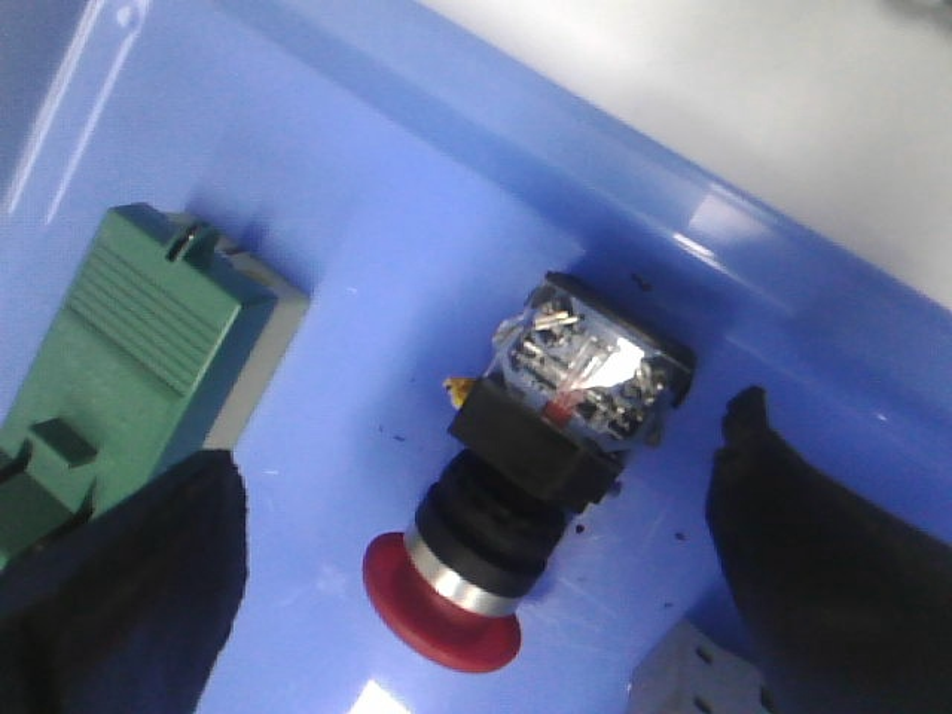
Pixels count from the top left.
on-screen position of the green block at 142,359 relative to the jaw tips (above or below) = above
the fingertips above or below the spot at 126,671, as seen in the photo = above
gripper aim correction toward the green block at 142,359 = 3 inches to the left, 0 inches up
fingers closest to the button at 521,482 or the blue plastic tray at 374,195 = the button
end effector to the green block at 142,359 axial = 2 inches
